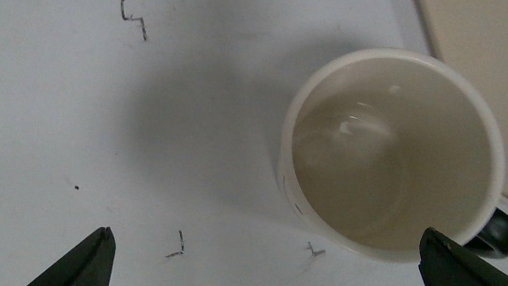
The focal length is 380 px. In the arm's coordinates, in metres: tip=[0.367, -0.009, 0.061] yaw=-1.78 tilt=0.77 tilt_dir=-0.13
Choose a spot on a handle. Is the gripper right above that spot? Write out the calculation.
Handle: pixel (497, 240)
Where the gripper would land: (252, 238)
Offset right in the picture: about 0.115 m
Offset up in the picture: about -0.001 m
Picture right, in the arm's axes = (cos(yaw), sin(yaw)) = (cos(-1.78), sin(-1.78)) = (-0.208, -0.978)
Picture up, in the arm's axes = (-sin(yaw), cos(yaw)) = (0.978, -0.208)
Move = offset right * picture right + offset up * picture up = 0.115 * (-0.208, -0.978) + (-0.001) * (0.978, -0.208) = (-0.025, -0.112) m
New position = tip + move = (0.367, -0.009) + (-0.025, -0.112) = (0.342, -0.121) m
Distance to move = sqrt((-0.025)^2 + (-0.112)^2) = 0.115 m
Lined up (within 0.02 m)? 0.115 >= 0.02, so no
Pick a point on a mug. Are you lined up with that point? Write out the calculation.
Mug: pixel (392, 151)
Where the gripper would land: (252, 238)
Offset right in the picture: about 0.093 m
Offset up in the picture: about 0.057 m
Picture right, in the arm's axes = (cos(yaw), sin(yaw)) = (cos(-1.78), sin(-1.78)) = (-0.208, -0.978)
Picture up, in the arm's axes = (-sin(yaw), cos(yaw)) = (0.978, -0.208)
Move = offset right * picture right + offset up * picture up = 0.093 * (-0.208, -0.978) + 0.057 * (0.978, -0.208) = (0.036, -0.103) m
New position = tip + move = (0.367, -0.009) + (0.036, -0.103) = (0.403, -0.112) m
Distance to move = sqrt(0.036^2 + (-0.103)^2) = 0.109 m
Lined up (within 0.02 m)? 0.109 >= 0.02, so no
